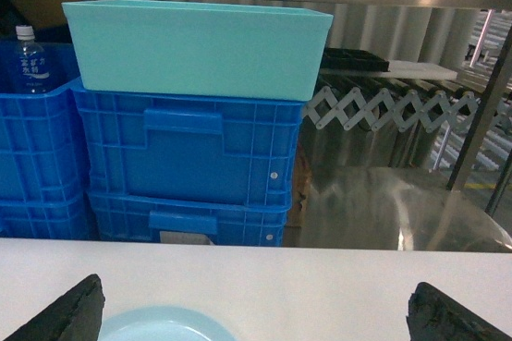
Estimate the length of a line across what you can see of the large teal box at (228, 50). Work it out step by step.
True size ≈ 29.9 cm
Edges: (74, 43), (320, 55)
Apparent size = √((320 - 74)² + (55 - 43)²) = 246 px
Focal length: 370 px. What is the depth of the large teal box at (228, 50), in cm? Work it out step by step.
Depth = focal length × true size / apparent size = 370 × 29.9 / 246 = 45.0 cm
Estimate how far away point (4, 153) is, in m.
0.497
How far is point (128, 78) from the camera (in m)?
0.467
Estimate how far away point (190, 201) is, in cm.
55.9
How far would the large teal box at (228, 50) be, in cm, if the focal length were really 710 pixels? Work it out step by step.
Depth = focal length × true size / apparent size = 710 × 29.9 / 246 = 86.3 cm
